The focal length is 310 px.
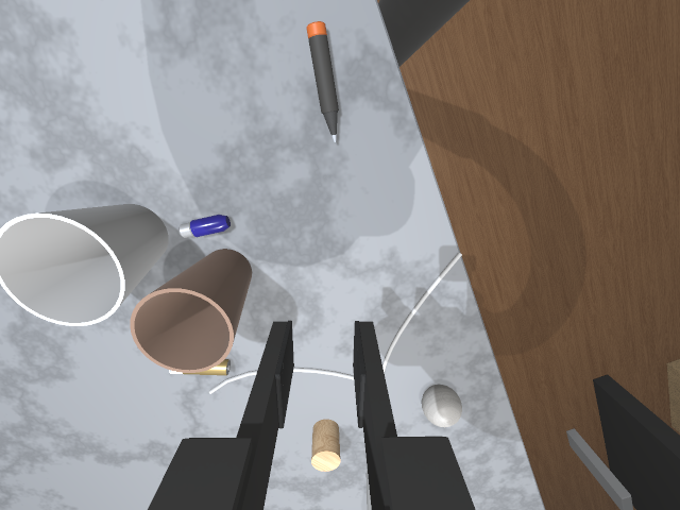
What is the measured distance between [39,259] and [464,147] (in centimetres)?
125.7

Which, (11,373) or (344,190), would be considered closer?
(344,190)

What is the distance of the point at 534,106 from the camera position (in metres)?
1.15

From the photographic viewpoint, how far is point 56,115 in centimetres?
27.7

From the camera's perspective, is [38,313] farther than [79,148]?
No

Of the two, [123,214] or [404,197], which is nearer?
[123,214]

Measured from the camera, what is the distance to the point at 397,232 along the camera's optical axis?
330 mm

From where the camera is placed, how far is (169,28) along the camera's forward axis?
0.26 meters

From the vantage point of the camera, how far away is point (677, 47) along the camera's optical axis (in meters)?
1.10

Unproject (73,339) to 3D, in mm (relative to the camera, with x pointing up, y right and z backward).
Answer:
(-98, -309, -360)

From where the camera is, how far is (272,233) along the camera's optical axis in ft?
1.06

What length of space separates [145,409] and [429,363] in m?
0.37

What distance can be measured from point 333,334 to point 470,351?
0.574ft

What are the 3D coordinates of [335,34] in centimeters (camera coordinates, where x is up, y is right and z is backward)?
(18.8, -0.4, -26.5)

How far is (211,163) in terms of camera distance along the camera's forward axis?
297 mm

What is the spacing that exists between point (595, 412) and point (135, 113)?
2.38m

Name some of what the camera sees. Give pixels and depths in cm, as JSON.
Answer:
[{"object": "cup", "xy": [190, 319], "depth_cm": 28.8}, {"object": "cylinder", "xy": [325, 445], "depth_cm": 38.4}, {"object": "plug", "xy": [204, 226], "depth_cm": 30.1}, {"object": "ball", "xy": [441, 406], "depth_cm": 36.6}, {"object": "marker", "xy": [323, 73], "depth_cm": 26.1}]

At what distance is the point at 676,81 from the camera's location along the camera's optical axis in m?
1.14
